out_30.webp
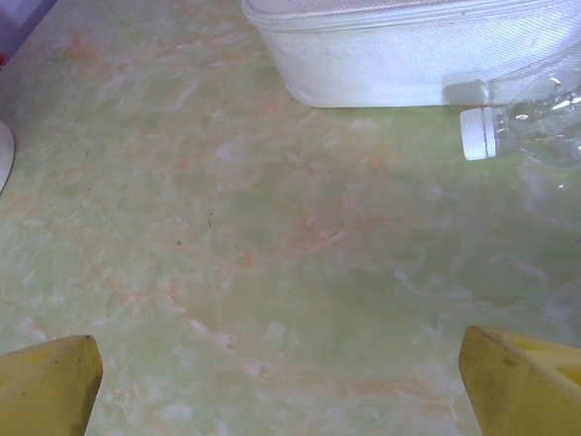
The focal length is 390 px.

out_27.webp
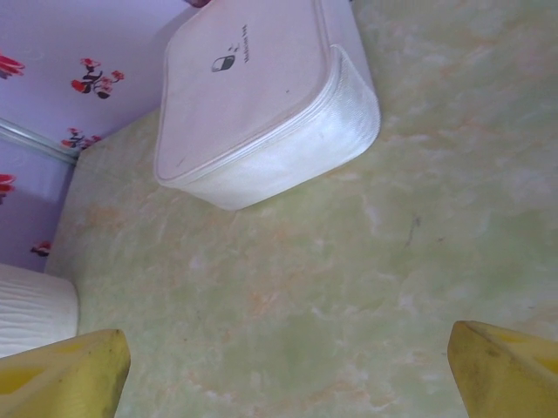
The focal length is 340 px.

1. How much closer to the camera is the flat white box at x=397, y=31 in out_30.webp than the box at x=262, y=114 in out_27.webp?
5.9 centimeters
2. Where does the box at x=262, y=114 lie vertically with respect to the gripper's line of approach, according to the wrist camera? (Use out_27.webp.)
up: 2.5 centimeters
